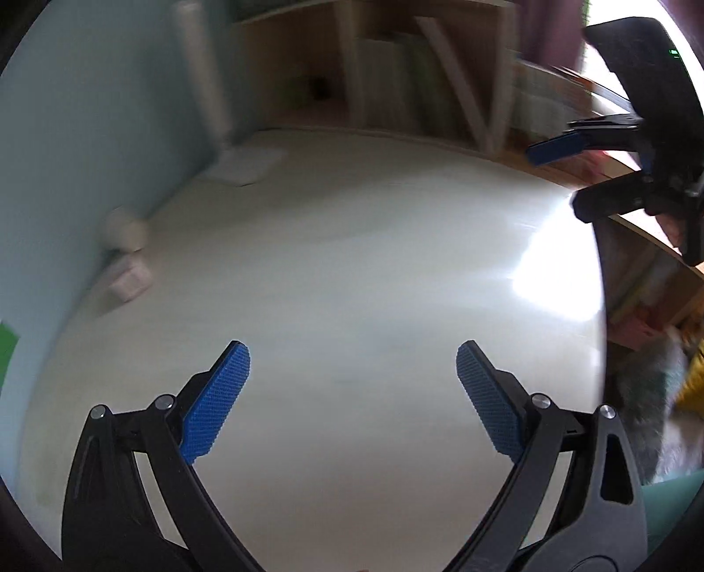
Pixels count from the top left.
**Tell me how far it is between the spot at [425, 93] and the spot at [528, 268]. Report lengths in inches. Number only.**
13.2

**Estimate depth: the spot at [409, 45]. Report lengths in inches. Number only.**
12.2

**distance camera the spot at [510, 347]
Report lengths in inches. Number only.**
7.9

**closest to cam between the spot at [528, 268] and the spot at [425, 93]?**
spot at [528, 268]

